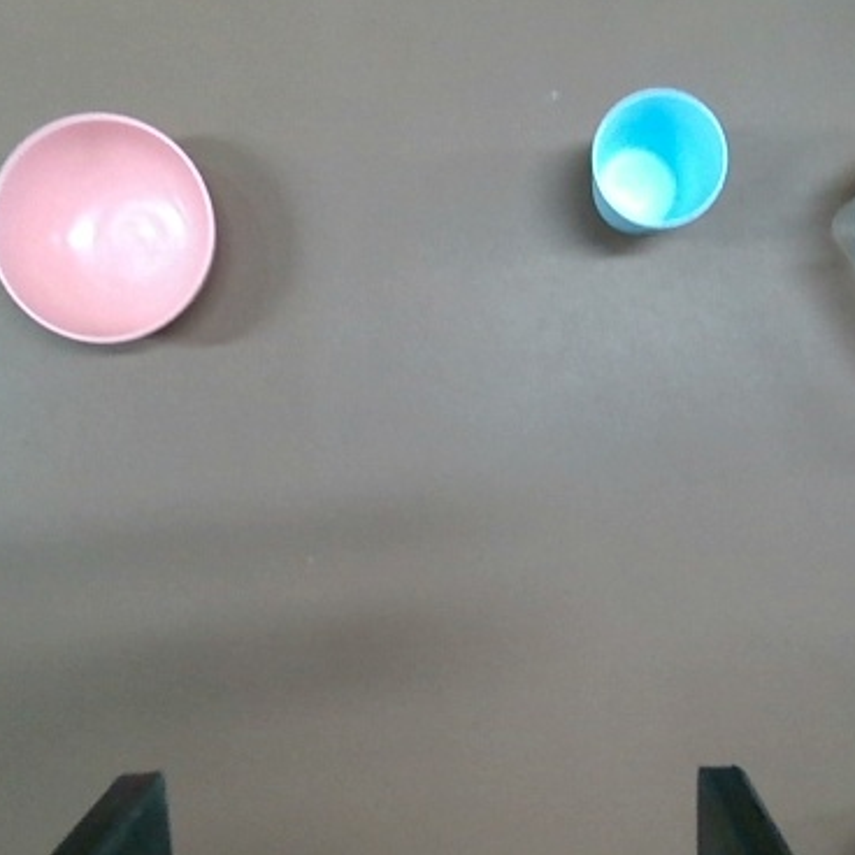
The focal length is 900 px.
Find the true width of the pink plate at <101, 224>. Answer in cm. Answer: 13.5 cm.
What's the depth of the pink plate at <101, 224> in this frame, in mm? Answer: 581 mm.
